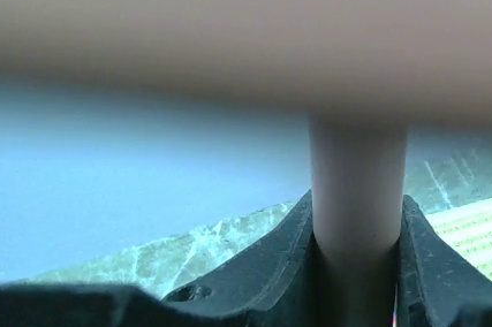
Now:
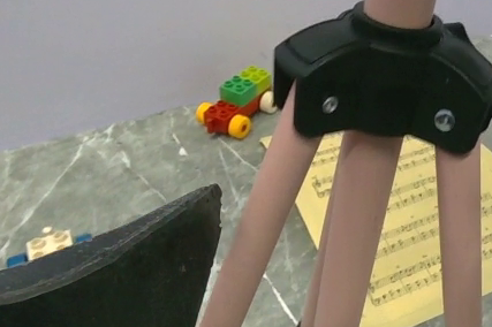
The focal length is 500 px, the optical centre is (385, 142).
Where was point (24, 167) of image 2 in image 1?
[148, 263]
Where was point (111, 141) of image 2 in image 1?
[219, 238]
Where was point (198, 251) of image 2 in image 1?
on the gripper
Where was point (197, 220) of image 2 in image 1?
on the gripper
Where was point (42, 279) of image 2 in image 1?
on the gripper
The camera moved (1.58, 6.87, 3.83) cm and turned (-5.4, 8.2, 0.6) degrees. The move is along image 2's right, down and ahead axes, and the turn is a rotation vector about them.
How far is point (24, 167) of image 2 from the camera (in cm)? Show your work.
In image 1: (148, 263)
Lens distortion: too large to triangulate
Estimated depth ≈ 51.6 cm
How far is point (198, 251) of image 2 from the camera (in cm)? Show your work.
In image 1: it moves with the camera, so can't triangulate
Estimated depth ≈ 13.2 cm
